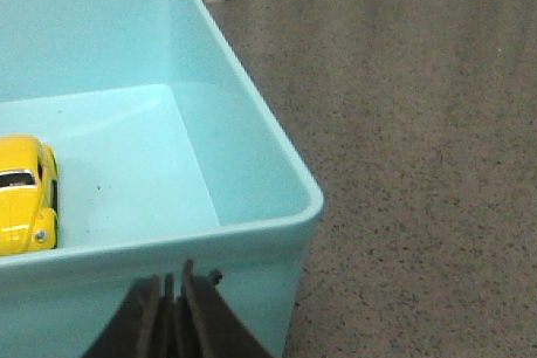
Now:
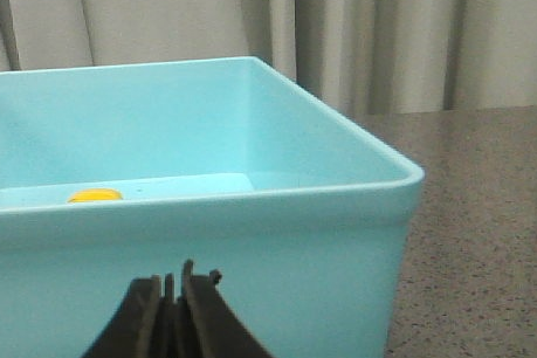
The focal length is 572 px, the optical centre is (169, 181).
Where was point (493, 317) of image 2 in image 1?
[390, 259]
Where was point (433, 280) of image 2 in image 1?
[342, 217]
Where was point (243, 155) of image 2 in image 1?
[167, 64]
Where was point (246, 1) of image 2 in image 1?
out of view
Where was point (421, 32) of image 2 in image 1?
out of view
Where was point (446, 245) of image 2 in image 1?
[357, 172]
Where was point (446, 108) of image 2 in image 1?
out of view
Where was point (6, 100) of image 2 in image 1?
out of view
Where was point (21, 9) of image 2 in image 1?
out of view
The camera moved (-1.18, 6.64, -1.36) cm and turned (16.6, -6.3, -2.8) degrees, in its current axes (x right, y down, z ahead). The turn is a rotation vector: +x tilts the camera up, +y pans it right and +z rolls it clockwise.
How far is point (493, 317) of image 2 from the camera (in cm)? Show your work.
Same point in image 1: (390, 259)
Lens distortion: small
Corrected for the turn = (390, 259) rotated by (-16.6, 6.3, 2.8) degrees = (482, 464)
Disparity in y = 464 − 317 = 147 px
Pixels from centre = 464 − 181 = 283 px
Depth = (focal length × move down − pixels from centre × move ahead) / disparity = (572 × 6.64 − 283 × (-1.36)) / 147 = (3798.08 − (-384.88)) / 147 = 4182.96 / 147 = 28.5 cm
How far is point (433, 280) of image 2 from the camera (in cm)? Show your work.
Same point in image 1: (342, 217)
Lens distortion: small
Corrected for the turn = (342, 217) rotated by (-16.6, 6.3, 2.8) degrees = (422, 408)
Disparity in y = 408 − 280 = 128 px
Pixels from centre = 408 − 181 = 227 px
Depth = (focal length × move down − pixels from centre × move ahead) / disparity = (572 × 6.64 − 227 × (-1.36)) / 128 = (3798.08 − (-308.72)) / 128 = 4106.8 / 128 = 32.1 cm
